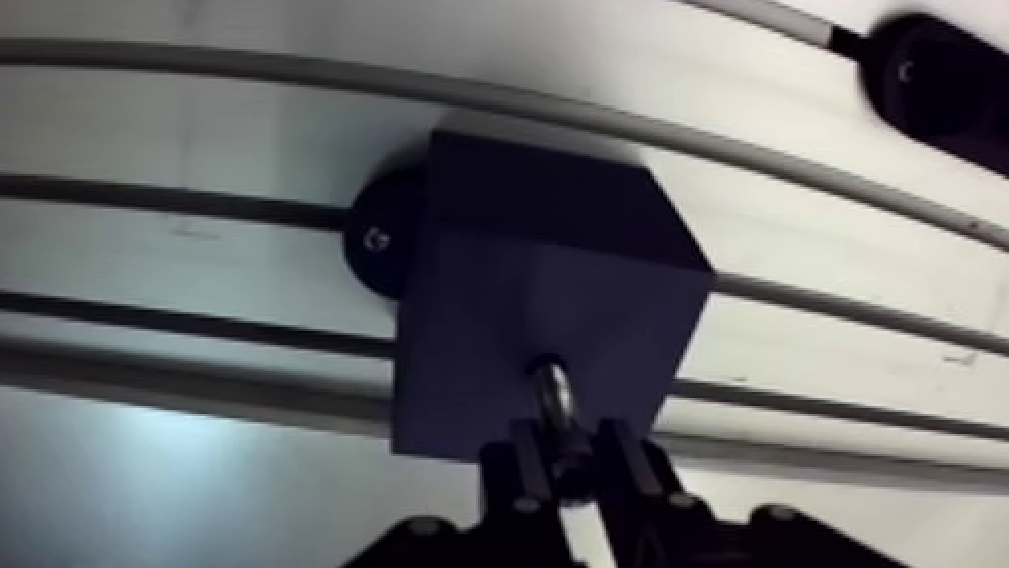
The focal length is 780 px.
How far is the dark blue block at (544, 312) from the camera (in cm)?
20.9
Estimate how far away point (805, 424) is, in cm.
32.0
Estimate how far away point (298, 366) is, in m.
0.293
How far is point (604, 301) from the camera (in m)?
0.195
